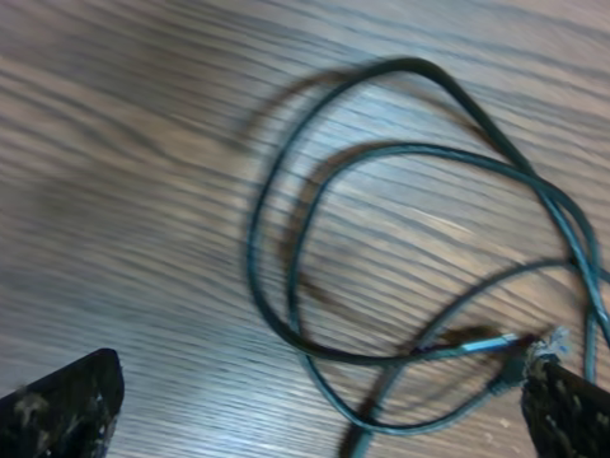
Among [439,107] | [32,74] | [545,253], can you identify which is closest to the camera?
[32,74]

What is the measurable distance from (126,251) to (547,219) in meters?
0.180

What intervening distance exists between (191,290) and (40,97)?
8.5 cm

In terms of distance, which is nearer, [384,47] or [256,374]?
[384,47]

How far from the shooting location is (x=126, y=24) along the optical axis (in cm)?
14.2

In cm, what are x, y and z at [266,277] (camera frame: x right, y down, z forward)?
(-1.6, 2.0, 17.0)

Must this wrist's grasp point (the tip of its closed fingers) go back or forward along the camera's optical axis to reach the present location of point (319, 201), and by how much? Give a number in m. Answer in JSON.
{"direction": "forward", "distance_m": 0.070}

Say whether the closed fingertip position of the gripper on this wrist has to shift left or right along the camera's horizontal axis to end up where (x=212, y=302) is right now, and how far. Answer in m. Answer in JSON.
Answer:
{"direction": "left", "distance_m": 0.042}

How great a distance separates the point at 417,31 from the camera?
0.155 m

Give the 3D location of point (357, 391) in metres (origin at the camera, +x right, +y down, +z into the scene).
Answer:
(0.024, 0.075, 0.189)

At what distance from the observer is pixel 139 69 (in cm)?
14.6

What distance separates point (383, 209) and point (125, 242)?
0.101 m

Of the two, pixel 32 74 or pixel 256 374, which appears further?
pixel 256 374

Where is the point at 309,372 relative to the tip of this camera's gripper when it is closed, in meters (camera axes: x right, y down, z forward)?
(-0.003, 0.029, 0.086)

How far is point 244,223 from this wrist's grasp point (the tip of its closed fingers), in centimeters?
8.2

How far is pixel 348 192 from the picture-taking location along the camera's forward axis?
0.545 ft

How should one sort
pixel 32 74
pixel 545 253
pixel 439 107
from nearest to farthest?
1. pixel 32 74
2. pixel 439 107
3. pixel 545 253

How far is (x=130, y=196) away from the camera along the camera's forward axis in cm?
15.5

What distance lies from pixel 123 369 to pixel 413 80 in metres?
0.163

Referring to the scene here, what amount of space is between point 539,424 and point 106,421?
0.093 m

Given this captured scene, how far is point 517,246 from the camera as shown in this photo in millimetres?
183

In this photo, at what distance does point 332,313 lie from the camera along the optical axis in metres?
0.178

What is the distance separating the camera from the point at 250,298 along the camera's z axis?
0.171 meters

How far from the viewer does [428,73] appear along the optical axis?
0.159 meters

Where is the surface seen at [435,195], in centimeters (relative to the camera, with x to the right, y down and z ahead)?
(5.5, -1.4, 17.2)

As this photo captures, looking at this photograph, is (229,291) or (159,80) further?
(229,291)
